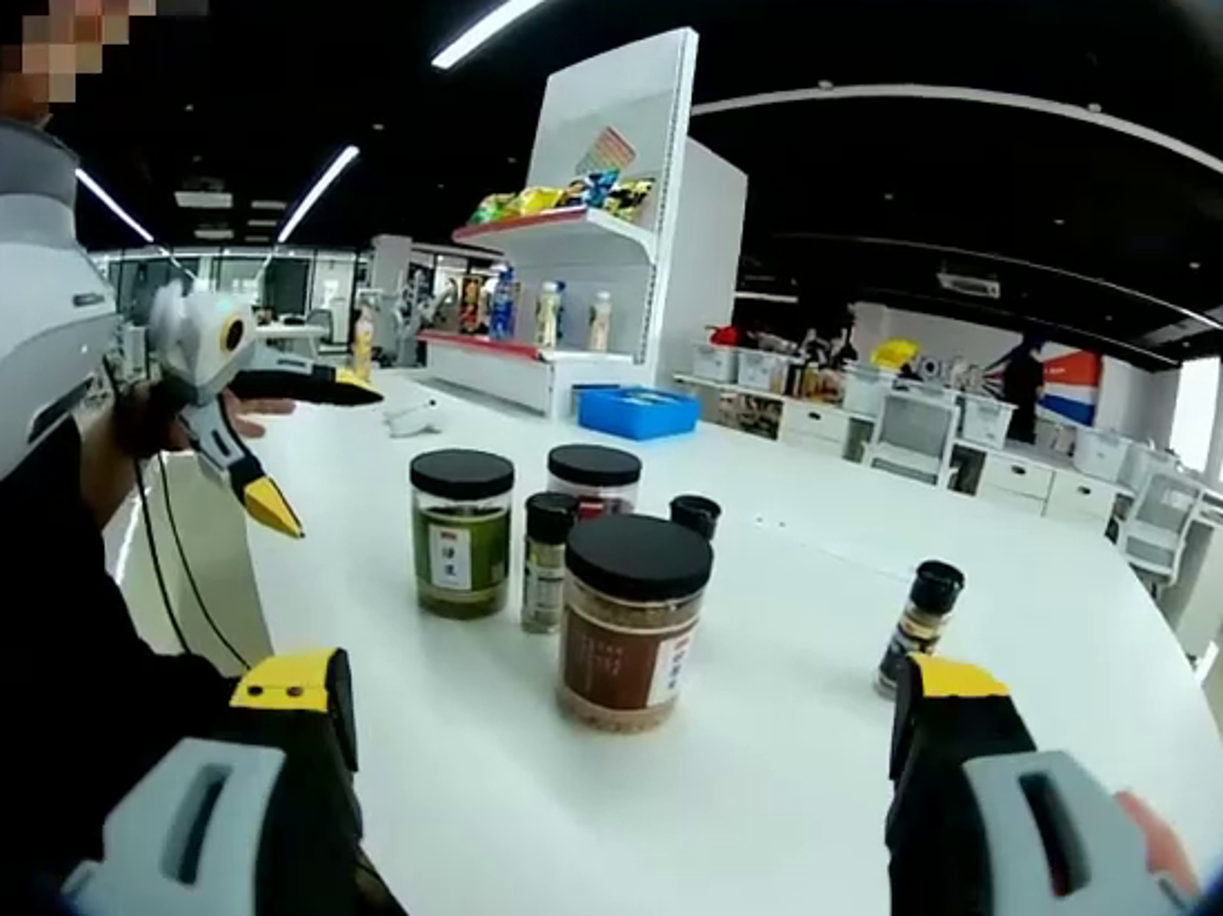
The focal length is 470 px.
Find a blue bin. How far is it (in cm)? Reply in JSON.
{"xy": [637, 412], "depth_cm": 102.9}
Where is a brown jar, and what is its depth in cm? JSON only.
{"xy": [632, 619], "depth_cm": 23.1}
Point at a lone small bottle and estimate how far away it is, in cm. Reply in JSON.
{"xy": [921, 623], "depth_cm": 26.9}
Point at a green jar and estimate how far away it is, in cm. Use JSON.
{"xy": [463, 532], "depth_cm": 32.7}
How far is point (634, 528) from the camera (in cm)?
28.1
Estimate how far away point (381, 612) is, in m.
0.327
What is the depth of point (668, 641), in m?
0.237
